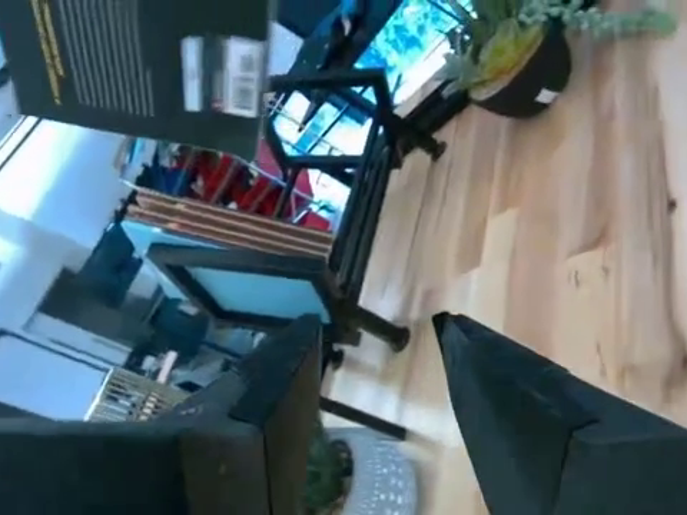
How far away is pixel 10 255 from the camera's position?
11.907ft

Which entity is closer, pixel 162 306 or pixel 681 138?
pixel 681 138

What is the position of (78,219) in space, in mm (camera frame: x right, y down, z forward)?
(-2232, -318, 3839)

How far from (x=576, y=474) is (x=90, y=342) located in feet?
13.62

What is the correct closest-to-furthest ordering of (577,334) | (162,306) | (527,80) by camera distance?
(577,334) → (527,80) → (162,306)

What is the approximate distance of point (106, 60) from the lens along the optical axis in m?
0.40

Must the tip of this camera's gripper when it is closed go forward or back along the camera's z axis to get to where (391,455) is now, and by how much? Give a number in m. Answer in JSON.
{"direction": "forward", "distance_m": 0.268}

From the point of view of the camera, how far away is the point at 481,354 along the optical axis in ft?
0.29

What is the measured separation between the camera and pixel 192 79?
15.96 inches

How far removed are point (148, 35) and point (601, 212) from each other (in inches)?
15.61

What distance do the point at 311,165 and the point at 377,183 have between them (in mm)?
141

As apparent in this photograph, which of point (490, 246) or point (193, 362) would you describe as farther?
point (193, 362)

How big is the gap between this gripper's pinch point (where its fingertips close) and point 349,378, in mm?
483

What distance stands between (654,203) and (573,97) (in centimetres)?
18.8

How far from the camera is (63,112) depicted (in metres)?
0.43

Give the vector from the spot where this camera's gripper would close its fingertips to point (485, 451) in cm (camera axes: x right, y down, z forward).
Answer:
(1.9, 1.7, -2.0)

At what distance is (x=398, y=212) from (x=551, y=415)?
0.64 meters

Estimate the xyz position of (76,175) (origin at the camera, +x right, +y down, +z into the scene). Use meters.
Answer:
(-2.264, -0.697, 3.875)

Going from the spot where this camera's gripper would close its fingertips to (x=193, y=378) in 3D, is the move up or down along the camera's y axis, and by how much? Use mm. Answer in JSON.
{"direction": "down", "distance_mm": 934}

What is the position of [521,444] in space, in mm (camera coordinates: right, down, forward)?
(29, 30, 75)

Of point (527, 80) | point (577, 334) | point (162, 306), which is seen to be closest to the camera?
point (577, 334)

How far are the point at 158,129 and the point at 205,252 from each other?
0.12 m

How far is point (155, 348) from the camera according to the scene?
11.706 ft

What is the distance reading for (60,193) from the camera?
150.35 inches

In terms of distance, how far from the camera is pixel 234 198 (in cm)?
387.8

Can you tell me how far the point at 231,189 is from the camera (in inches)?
151.51

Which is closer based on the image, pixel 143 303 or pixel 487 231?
pixel 487 231
